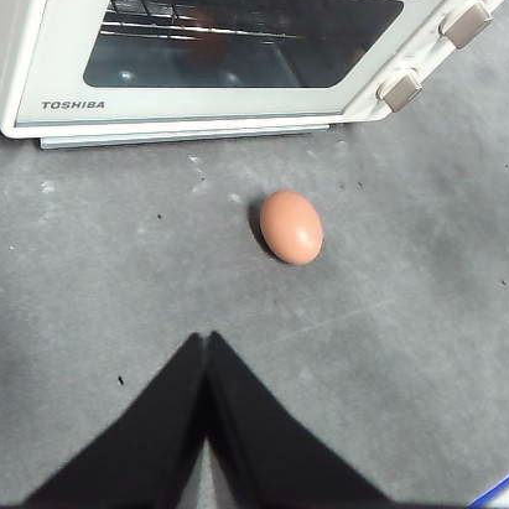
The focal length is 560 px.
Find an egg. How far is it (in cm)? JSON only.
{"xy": [291, 229], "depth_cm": 41.7}
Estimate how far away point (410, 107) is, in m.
0.645
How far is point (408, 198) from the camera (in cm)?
54.5
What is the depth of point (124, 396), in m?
0.323
